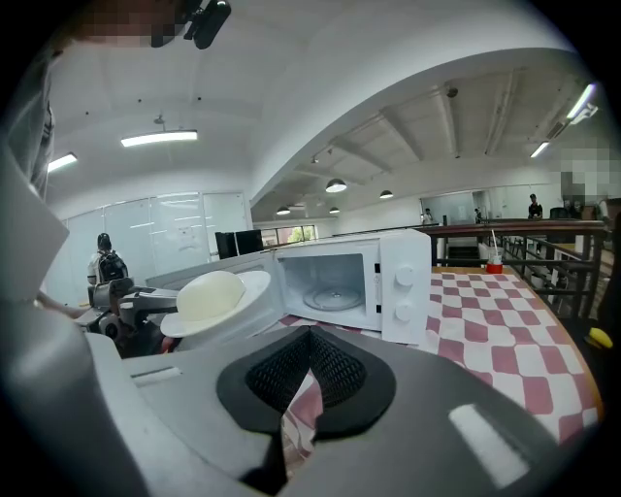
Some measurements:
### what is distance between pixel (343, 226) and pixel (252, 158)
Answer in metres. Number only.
4.17

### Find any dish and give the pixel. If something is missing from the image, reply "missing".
(210, 296)

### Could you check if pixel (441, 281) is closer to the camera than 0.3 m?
No.

